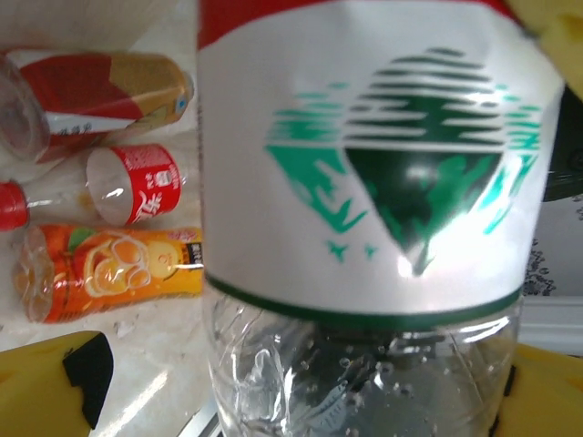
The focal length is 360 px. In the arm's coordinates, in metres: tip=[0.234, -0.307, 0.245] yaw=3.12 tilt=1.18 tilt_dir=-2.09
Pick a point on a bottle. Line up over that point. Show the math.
Bottle: at (364, 182)
Spot straight below the gripper: (50, 380)
Error right in the picture ≈ -0.039 m, ignoring height (the point only appears right of the landing spot because of the viewpoint)
Error up in the picture ≈ 0.012 m
Picture right, in the arm's axes = (cos(yaw), sin(yaw)) = (cos(3.12), sin(3.12)) = (-1.000, 0.022)
Picture up, in the arm's axes = (-sin(yaw), cos(yaw)) = (-0.022, -1.000)
Move = error right * picture right + error up * picture up = -0.039 * (-1.000, 0.022) + 0.012 * (-0.022, -1.000) = (0.039, -0.013) m
Goal = tip + move = (0.234, -0.307) + (0.039, -0.013) = (0.273, -0.320) m
Distance to move = sqrt(0.039^2 + (-0.013)^2) = 0.041 m
Lined up to begin with (within 0.02 m)? 0.041 >= 0.02, so no
